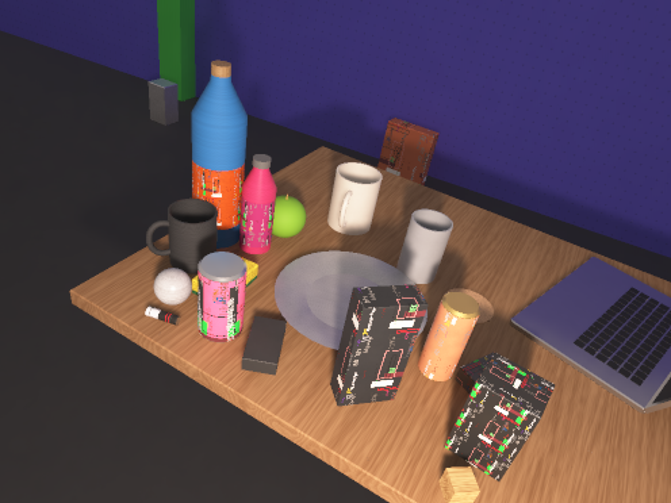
How far from the camera would you say the box @ <376, 342> is? Report lengths in inches. 24.8 inches.
Tell me the distance from the camera to the ball @ <172, 285>. Report lengths in inches. 29.9 inches.
Can you see whether the spot at <152, 469> or the bottle @ <257, 207> is farther from the camera? The spot at <152, 469>.
Which of these is closer to the viewer: the spot at <27, 238> or the spot at <489, 303>? The spot at <489, 303>.
Compute the depth of the spot at <422, 144> in camera coordinates. Report lengths in inches. 106.9 inches.
what's the real distance the box @ <376, 342> to the bottle @ <257, 207>
Report lengths in inches. 14.1 inches.
How far into the scene is the spot at <452, 76>, counting from the camera? Report lengths in inches. 109.2 inches.
